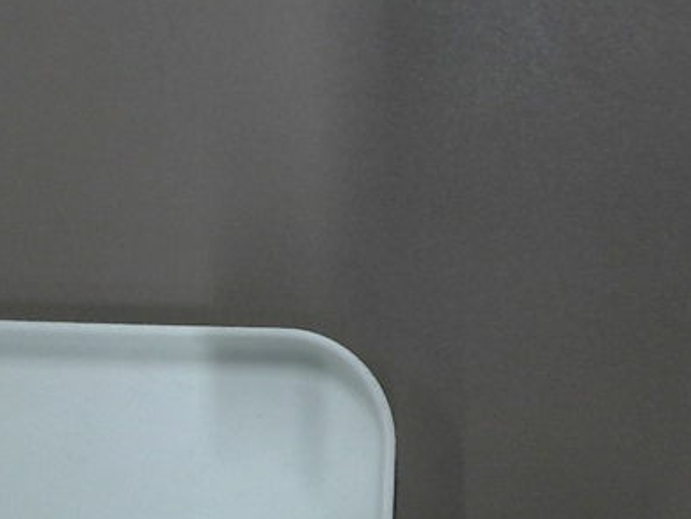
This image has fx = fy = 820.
1. Say the depth of pixel (299, 486). Report lengths in centimetres. Answer in JSON.
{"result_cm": 25.2}
2. Please verify whether the lens is less than 44 cm from pixel (141, 230). Answer in JSON.
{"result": true}
3. Taking 10 cm as the threshold, is pixel (629, 406) beyond it from the camera? Answer in JSON.
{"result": true}
4. What is the distance between the camera and pixel (368, 171) in centimetres? Answer in JSON.
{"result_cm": 26.4}
5. Pixel (372, 29) — depth in centimetres? Answer in JSON.
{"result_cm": 27.1}
